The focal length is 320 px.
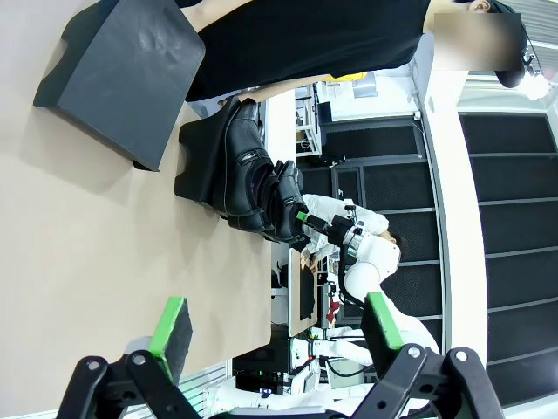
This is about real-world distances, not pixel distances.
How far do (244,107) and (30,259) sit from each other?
1.686ft

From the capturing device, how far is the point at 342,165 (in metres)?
5.562

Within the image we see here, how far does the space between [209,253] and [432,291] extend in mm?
4728

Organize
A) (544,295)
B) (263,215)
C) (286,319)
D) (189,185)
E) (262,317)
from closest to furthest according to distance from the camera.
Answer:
(189,185), (263,215), (262,317), (286,319), (544,295)

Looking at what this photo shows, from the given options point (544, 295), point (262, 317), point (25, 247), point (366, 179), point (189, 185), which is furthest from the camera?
point (366, 179)

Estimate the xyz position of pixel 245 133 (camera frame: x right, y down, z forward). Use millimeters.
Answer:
(-69, -169, 643)

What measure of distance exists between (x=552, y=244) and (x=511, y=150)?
1.685m

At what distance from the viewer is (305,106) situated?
13.658ft

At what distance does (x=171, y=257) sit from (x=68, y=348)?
287 millimetres

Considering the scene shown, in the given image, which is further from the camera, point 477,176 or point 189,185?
point 477,176

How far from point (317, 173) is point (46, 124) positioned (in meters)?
5.523

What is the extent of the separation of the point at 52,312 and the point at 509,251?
5.204 m

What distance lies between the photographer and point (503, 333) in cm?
360.4

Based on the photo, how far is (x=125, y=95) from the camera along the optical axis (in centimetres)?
37.1

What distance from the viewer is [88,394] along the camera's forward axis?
3.10 inches

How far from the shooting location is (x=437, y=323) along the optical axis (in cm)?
435.5

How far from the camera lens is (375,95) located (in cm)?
536.2

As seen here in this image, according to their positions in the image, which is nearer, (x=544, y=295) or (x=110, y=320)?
(x=110, y=320)

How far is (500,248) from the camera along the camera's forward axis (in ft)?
12.920

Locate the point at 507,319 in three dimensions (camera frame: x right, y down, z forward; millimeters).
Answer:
(3404, 1567, 3636)

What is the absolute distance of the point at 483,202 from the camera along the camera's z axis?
4.196m

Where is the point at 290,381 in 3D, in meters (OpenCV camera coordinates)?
(0.088, 1.187, 2.043)

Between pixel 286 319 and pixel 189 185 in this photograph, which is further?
pixel 286 319
